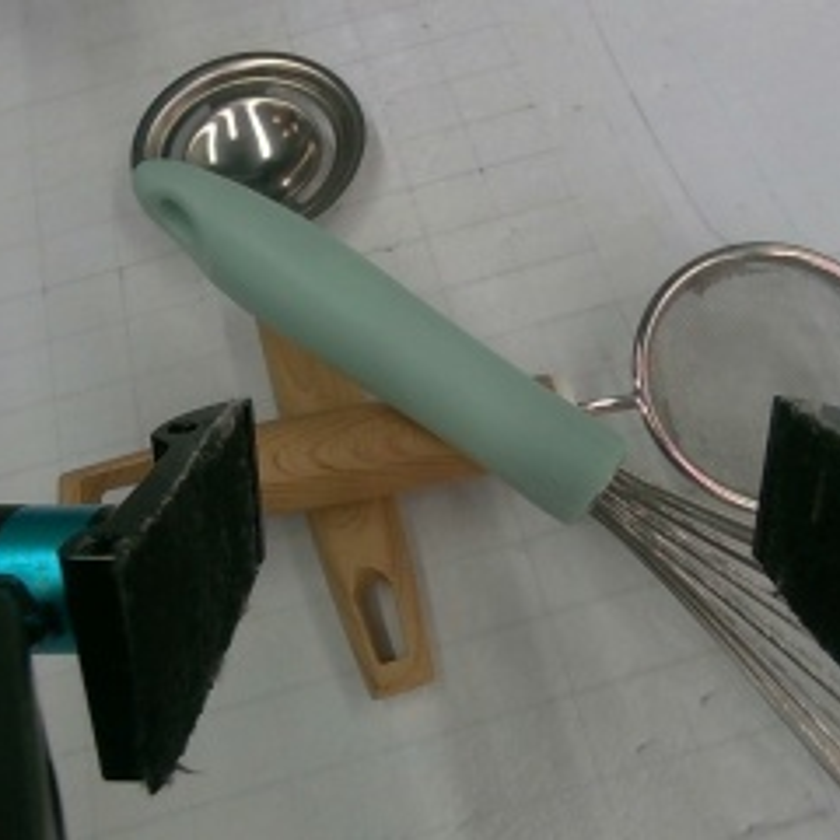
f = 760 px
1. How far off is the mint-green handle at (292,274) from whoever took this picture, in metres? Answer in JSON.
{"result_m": 0.161}
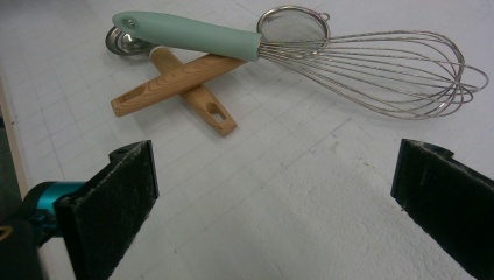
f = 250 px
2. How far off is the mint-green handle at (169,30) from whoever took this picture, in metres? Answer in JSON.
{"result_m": 0.199}
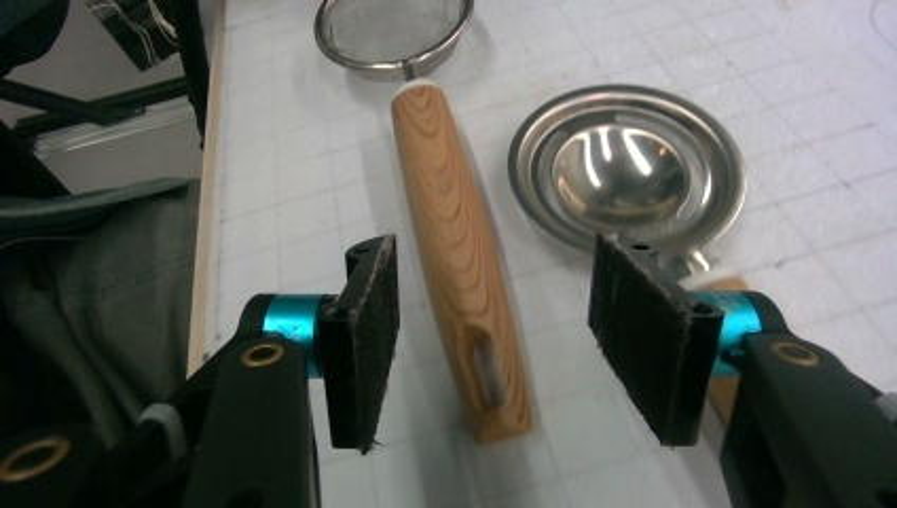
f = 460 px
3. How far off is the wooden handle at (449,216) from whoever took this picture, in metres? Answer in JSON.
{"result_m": 0.143}
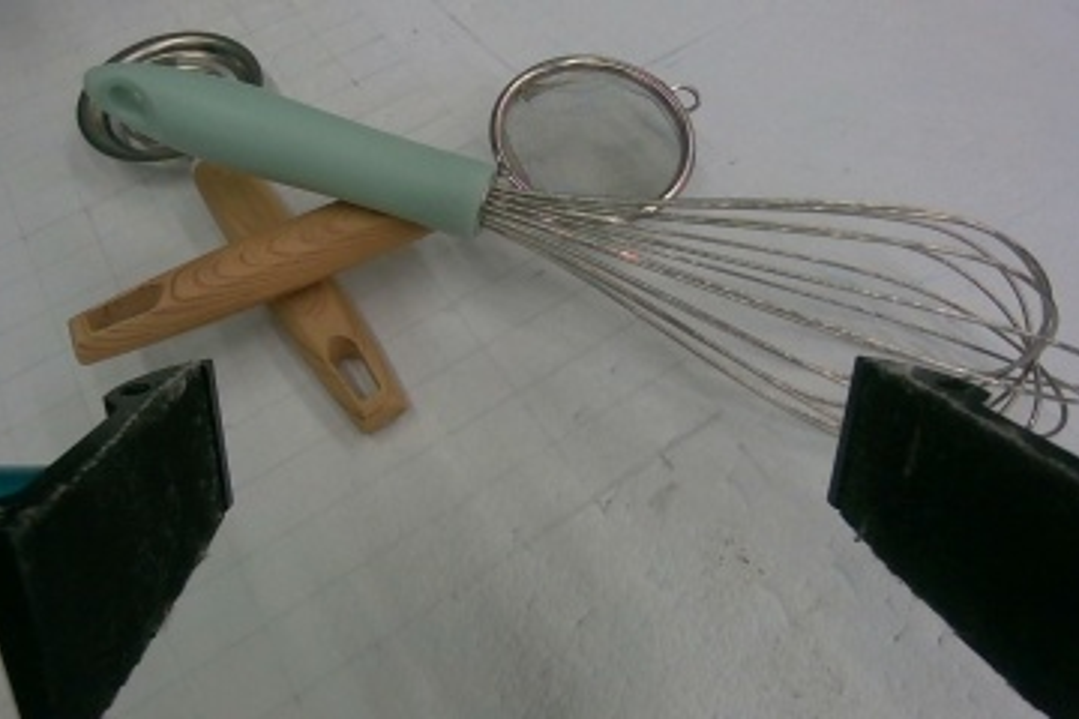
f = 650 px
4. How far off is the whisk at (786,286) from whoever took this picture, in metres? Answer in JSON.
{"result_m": 0.212}
